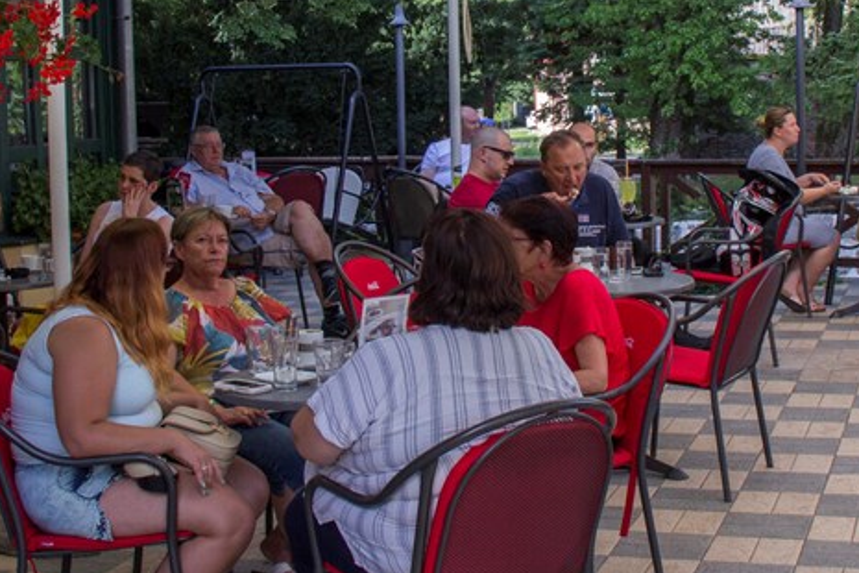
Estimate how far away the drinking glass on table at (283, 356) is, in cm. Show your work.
Edges: (279, 320), (289, 386)
Real span ≈ 17.1 cm
Span in the image = √((289 − 279)² + (386 − 320)²) = 67 px
Focal length ≈ 1610 px
Depth = focal length × real span / span in the image = 1610 × 17.1 / 67 = 410.9 cm
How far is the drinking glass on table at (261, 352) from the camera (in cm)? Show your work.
Edges: (260, 322), (263, 381)
Real span ≈ 15.3 cm
Span in the image = √((263 − 260)² + (381 − 322)²) = 59 px
Depth = focal length × real span / span in the image = 1610 × 15.3 / 59 = 417.5 cm
